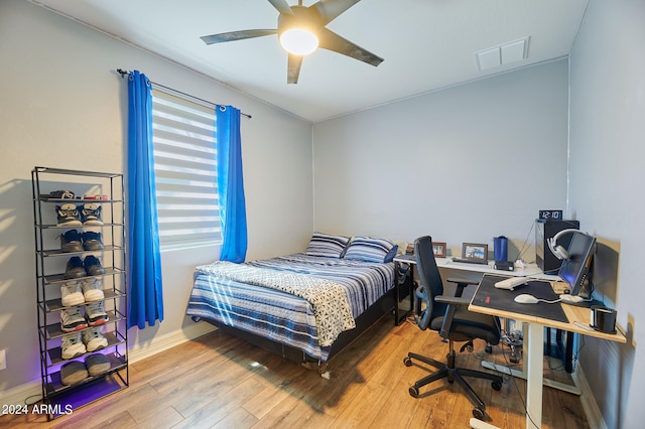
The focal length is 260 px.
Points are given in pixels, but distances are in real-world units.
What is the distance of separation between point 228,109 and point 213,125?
25 centimetres

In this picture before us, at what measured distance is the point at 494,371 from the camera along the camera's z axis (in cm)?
213

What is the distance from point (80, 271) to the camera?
1.81 metres

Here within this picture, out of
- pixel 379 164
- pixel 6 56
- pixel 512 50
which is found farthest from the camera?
pixel 379 164

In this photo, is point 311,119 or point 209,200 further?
point 311,119

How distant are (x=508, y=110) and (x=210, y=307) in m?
3.66

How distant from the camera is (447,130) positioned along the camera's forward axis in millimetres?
3172

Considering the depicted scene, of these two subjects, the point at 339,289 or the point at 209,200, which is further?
the point at 209,200

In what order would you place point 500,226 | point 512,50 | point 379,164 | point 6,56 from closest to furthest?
point 6,56
point 512,50
point 500,226
point 379,164

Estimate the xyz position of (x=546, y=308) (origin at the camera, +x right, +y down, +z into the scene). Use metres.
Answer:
(1.22, 0.51, 1.43)

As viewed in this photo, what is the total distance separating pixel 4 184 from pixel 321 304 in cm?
223

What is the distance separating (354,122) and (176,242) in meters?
2.83

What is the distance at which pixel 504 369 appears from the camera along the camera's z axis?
211cm

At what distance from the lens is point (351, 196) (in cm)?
396

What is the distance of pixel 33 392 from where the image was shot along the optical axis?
1802mm

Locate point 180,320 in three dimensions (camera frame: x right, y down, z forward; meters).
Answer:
(-1.41, 1.06, 2.63)

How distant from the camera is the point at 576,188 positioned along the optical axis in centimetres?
223

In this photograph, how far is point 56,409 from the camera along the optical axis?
1.70 m

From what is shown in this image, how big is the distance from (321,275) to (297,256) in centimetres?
121

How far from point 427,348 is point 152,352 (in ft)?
8.30

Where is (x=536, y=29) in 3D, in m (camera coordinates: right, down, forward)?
(1.73, -1.49, 2.13)

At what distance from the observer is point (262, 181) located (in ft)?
11.4

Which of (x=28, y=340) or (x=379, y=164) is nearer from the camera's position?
(x=28, y=340)
